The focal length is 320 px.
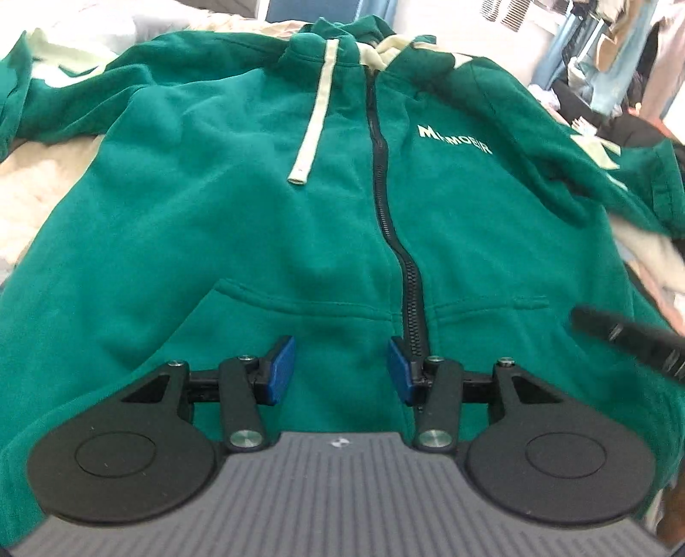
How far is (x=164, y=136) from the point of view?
0.221m

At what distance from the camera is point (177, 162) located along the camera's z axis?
216 mm

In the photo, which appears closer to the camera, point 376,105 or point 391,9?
point 376,105

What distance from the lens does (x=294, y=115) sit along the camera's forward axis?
0.310 m

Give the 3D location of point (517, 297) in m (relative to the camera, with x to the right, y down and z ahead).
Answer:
(0.125, 0.017, 0.204)

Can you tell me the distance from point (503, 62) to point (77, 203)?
101.54 inches

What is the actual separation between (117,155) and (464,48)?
2.399 meters

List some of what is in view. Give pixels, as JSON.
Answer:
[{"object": "cream blanket", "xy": [38, 188]}]

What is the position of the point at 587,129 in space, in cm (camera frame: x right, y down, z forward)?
(137.0, -80.4, 126.0)

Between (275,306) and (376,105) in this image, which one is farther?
(376,105)

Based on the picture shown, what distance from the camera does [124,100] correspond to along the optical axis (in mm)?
239

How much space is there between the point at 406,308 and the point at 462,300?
4.1 cm

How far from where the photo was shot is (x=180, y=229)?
17.3cm

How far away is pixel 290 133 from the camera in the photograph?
0.284 meters

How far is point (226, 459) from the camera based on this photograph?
0.053 m

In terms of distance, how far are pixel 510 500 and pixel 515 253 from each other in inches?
9.30

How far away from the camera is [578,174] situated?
11.27 inches
